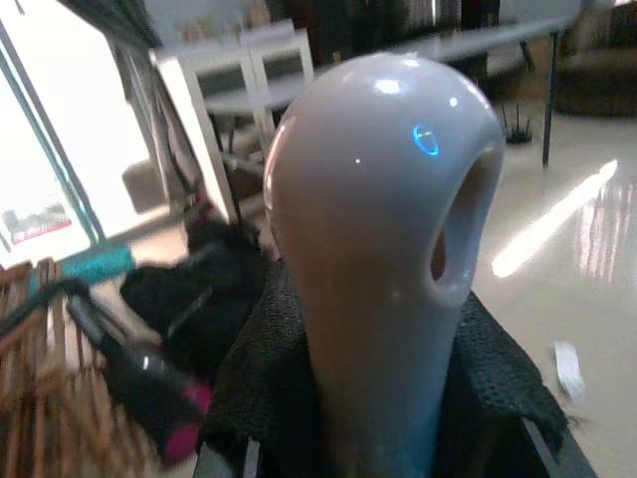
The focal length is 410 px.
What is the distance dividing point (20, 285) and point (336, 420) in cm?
116.3

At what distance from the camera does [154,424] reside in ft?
3.019

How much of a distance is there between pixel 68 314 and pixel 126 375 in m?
0.188

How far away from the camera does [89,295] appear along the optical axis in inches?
38.58

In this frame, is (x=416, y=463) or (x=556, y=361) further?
(x=556, y=361)

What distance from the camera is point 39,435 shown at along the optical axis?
778mm

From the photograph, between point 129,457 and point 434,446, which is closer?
point 434,446

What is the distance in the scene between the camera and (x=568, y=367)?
3.213 ft

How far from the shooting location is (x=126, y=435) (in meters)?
0.955

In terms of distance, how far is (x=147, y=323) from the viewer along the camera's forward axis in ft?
3.234

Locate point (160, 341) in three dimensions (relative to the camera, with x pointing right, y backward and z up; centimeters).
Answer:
(-38.3, -96.8, -24.4)

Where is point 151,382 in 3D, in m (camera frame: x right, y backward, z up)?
(-0.380, -0.907, -0.322)

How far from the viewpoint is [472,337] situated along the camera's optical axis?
6.3 cm

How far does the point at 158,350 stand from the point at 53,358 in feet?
0.926

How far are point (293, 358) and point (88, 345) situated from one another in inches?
40.11

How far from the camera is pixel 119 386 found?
34.96 inches

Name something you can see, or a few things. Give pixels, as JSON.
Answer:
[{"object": "broom handle", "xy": [383, 249]}]

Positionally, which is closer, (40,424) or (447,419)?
(447,419)
